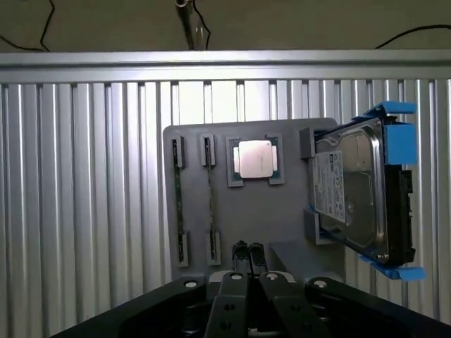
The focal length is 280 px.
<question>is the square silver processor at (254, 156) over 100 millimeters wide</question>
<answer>no</answer>
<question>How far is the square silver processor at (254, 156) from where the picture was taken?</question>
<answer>The depth is 12.3 inches.</answer>
